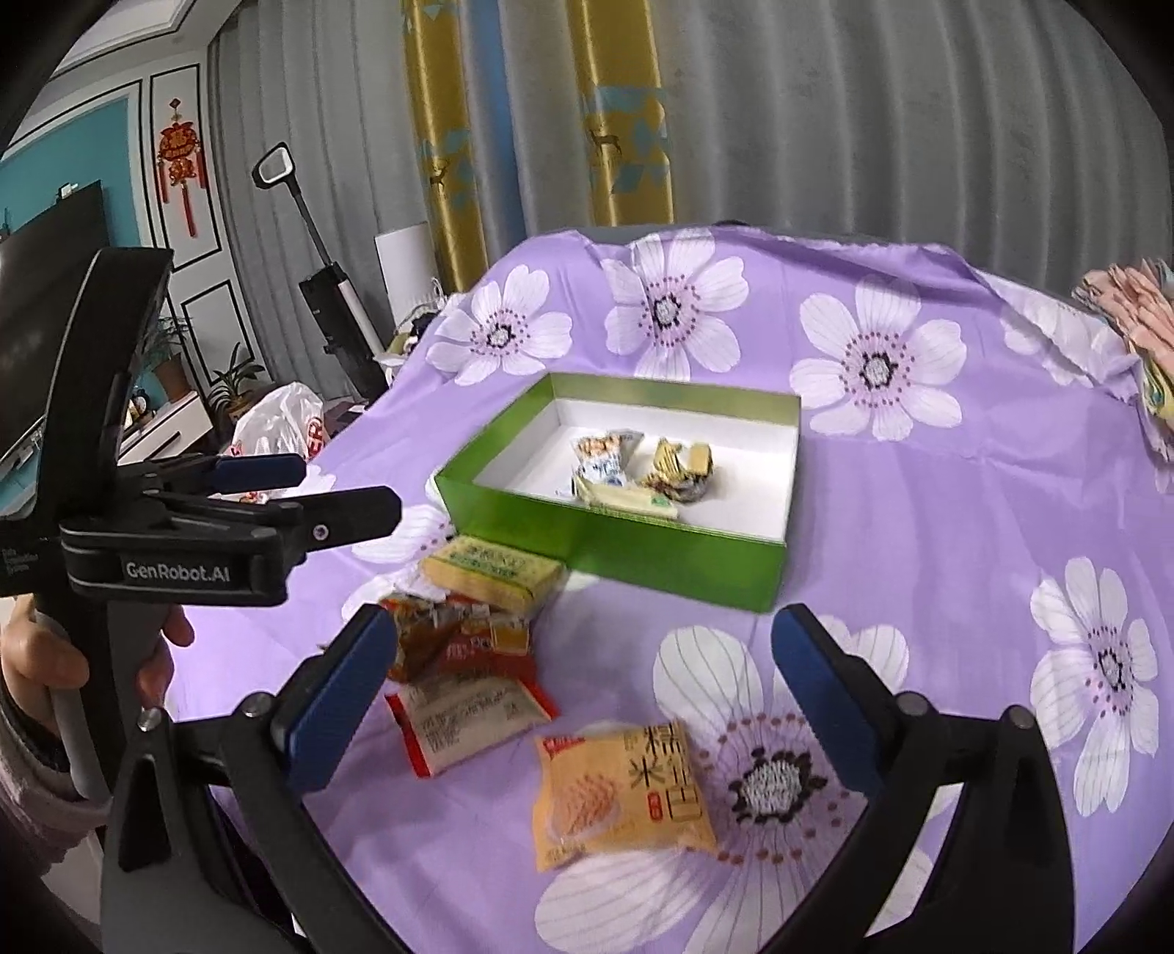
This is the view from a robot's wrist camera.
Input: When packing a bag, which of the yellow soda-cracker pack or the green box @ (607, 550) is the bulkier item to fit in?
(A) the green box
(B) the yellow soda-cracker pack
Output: (A)
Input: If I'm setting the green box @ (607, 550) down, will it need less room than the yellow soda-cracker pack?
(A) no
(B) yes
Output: (A)
